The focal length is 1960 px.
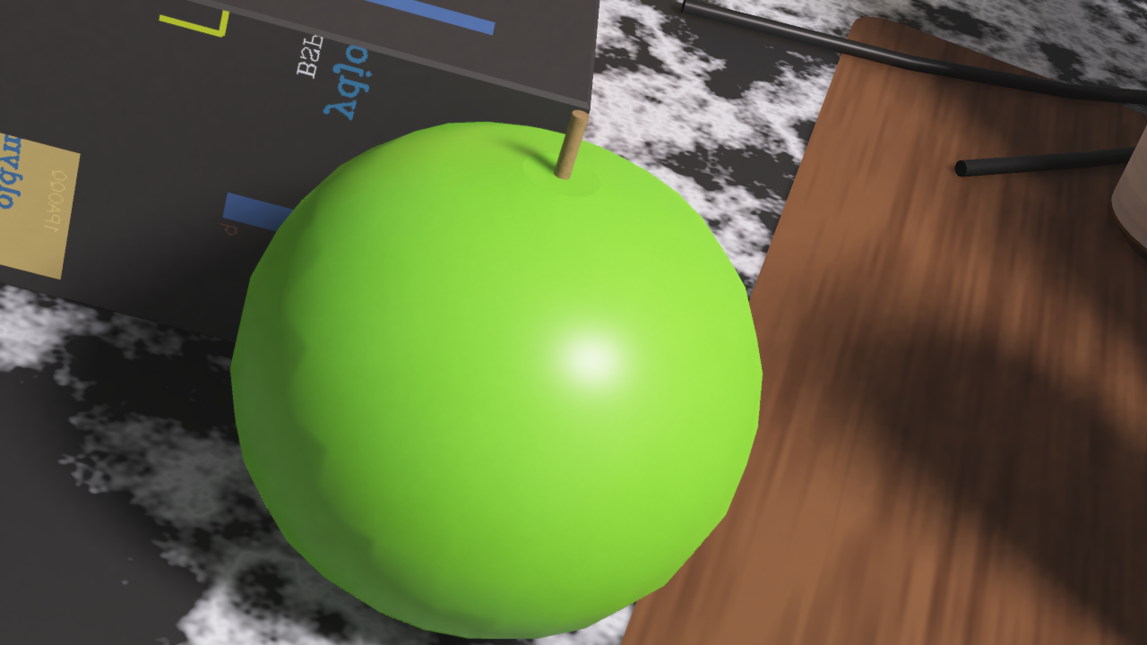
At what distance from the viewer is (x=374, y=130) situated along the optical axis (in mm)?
332

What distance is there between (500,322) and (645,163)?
0.650 ft

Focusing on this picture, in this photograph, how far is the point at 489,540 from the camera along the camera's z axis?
0.887ft

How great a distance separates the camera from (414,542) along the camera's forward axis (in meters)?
0.27

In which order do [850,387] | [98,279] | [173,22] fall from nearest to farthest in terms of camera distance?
[173,22] → [98,279] → [850,387]

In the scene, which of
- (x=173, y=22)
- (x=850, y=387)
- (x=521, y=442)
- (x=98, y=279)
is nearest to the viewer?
(x=521, y=442)

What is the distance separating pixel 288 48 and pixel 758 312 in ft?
0.44

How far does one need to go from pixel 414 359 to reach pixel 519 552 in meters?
0.03

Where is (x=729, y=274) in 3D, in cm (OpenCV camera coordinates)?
(2.3, -0.7, 29.4)

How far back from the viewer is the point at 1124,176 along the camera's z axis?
19.46 inches

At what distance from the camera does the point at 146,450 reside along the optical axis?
0.33 meters

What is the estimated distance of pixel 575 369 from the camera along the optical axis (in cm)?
26.6

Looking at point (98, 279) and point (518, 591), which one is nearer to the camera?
point (518, 591)

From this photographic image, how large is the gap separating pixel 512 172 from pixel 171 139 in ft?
0.26

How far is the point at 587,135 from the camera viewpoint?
462 mm

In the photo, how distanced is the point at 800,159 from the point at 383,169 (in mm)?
215

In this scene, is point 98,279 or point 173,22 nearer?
point 173,22

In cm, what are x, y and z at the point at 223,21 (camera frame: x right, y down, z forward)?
(-5.8, -4.9, 32.2)

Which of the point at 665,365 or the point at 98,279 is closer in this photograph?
the point at 665,365

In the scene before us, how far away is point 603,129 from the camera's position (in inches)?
18.37

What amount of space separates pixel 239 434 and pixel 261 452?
0.01 meters

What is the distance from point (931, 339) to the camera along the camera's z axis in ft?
1.40

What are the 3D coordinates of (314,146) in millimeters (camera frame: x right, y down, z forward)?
(-44, -30, 334)
